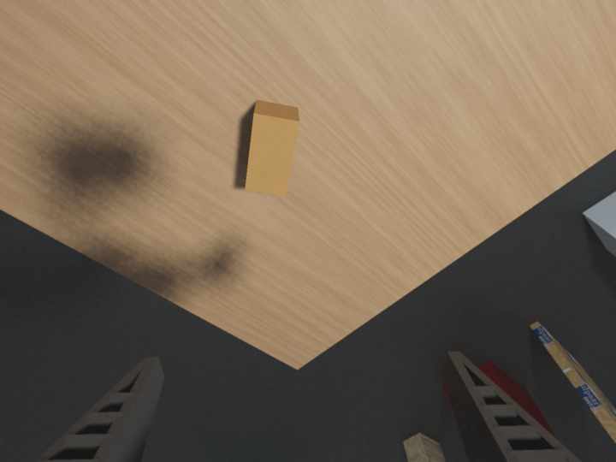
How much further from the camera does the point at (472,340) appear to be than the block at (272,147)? Just about 1.309 m.
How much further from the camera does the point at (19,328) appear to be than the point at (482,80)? Just about 1.087 m.
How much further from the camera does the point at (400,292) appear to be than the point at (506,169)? Just about 0.076 m.
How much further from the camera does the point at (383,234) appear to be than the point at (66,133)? Just about 0.073 m.
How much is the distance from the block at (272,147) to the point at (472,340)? Approximately 1.593 m.
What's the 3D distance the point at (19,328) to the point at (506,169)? It comes to 1.689 m.
